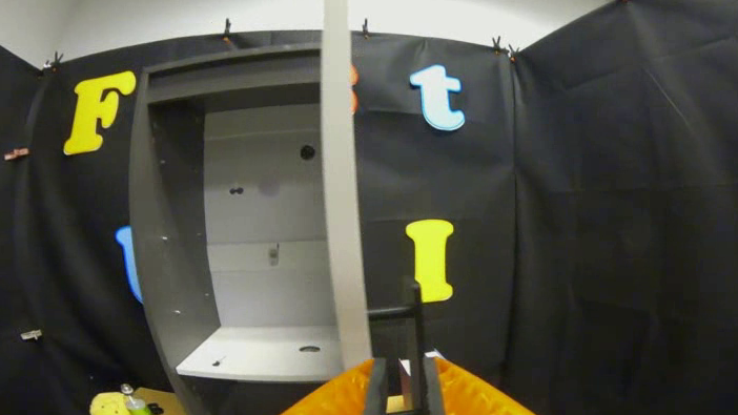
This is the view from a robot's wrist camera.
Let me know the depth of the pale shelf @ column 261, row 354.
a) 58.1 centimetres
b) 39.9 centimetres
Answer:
a)
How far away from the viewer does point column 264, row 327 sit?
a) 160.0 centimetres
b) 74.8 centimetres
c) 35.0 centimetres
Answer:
b)
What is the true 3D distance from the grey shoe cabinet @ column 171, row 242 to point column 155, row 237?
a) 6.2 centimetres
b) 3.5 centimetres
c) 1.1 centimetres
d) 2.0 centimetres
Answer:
a)
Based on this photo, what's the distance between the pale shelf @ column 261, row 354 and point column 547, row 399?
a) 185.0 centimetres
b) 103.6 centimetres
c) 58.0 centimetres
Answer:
b)
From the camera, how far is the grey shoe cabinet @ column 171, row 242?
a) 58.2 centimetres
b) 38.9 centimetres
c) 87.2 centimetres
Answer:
a)
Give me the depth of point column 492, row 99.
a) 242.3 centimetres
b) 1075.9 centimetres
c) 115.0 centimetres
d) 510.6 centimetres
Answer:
c)
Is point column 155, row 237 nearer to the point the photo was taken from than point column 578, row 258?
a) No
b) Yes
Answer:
b)
